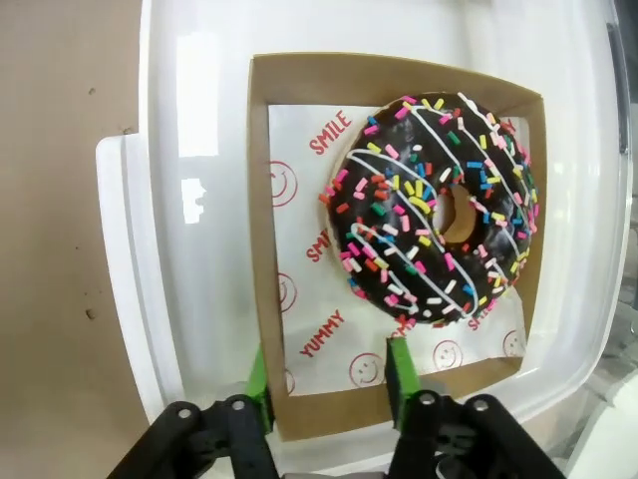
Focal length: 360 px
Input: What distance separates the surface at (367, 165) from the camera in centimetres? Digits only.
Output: 11.6
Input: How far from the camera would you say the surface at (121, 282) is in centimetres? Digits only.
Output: 11.2
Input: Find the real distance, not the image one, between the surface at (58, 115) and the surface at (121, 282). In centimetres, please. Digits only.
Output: 7.9
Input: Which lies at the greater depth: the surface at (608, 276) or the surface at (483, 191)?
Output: surface at (608, 276)
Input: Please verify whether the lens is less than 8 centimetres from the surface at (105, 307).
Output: No
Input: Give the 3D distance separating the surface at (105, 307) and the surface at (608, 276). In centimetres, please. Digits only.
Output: 31.5
